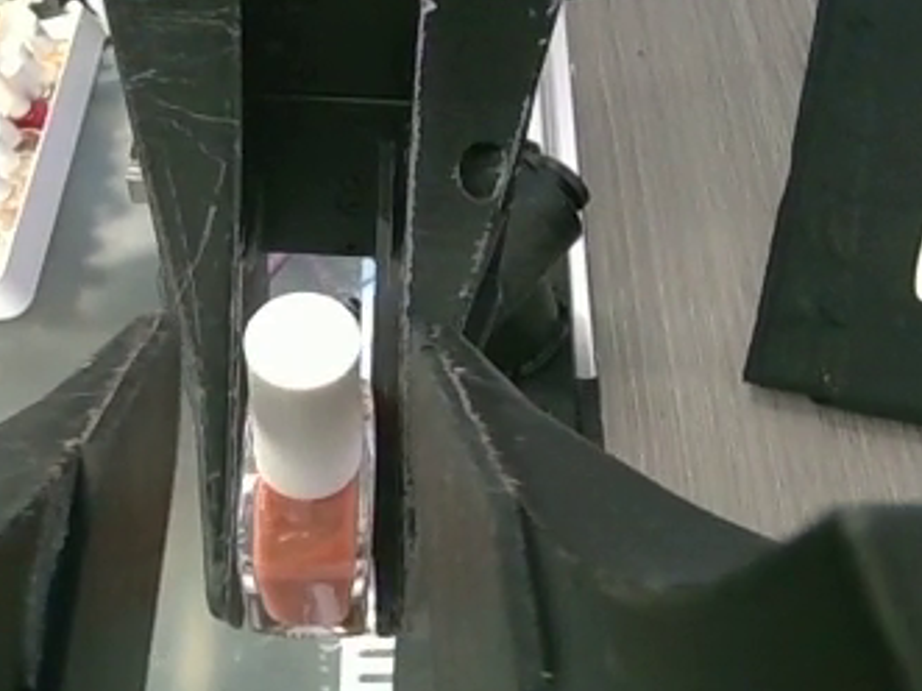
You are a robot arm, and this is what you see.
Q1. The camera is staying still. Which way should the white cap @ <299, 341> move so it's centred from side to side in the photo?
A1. right

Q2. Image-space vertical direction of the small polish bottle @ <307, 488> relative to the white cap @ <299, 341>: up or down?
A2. down

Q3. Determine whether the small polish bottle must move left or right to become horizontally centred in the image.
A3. right

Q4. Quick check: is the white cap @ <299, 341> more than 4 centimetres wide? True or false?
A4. false

